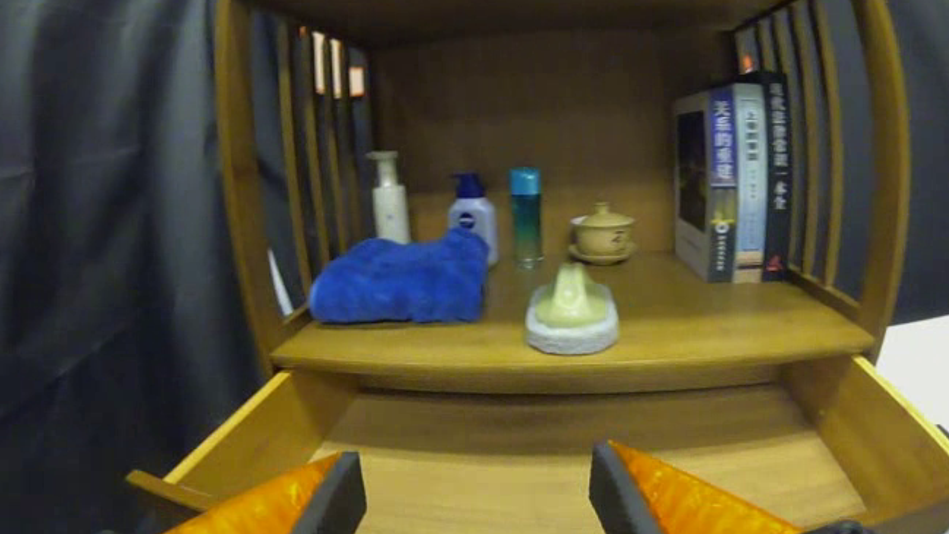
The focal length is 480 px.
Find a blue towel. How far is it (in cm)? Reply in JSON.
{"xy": [389, 283], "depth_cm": 44.6}
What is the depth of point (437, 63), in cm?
65.9
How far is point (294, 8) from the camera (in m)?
0.424
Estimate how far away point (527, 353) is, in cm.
38.6
